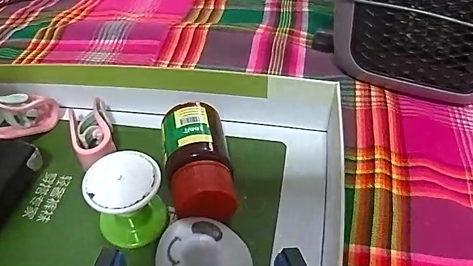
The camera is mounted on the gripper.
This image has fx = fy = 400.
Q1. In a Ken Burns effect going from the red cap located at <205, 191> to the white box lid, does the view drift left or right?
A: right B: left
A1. A: right

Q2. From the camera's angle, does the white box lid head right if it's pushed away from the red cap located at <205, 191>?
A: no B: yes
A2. B: yes

